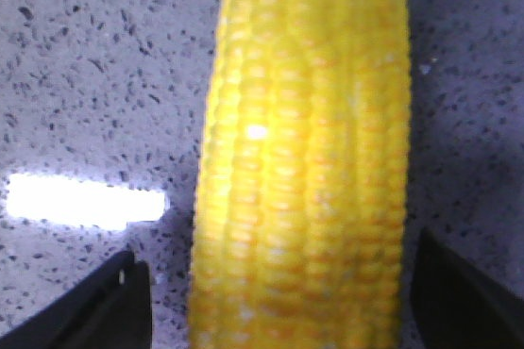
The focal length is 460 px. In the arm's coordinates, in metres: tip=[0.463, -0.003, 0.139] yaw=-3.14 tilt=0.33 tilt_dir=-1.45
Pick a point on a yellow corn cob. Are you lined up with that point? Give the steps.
Yellow corn cob: pixel (301, 203)
Spot straight below the gripper: (281, 281)
Error right in the image ≈ 0.005 m
Error up in the image ≈ 0.023 m
Image right, in the arm's axes = (cos(yaw), sin(yaw)) = (cos(-3.14), sin(-3.14)) = (-1.000, -0.002)
Image up, in the arm's axes = (-sin(yaw), cos(yaw)) = (0.002, -1.000)
Move = error right × image right + error up × image up = 0.005 × (-1.000, -0.002) + 0.023 × (0.002, -1.000) = (-0.005, -0.023) m
Target = tip + move = (0.463, -0.003) + (-0.005, -0.023) = (0.458, -0.026) m
Length of the move = √((-0.005)² + (-0.023)²) = 0.024 m
Lined up (within 0.02 m)? 0.024 ≥ 0.02, so no
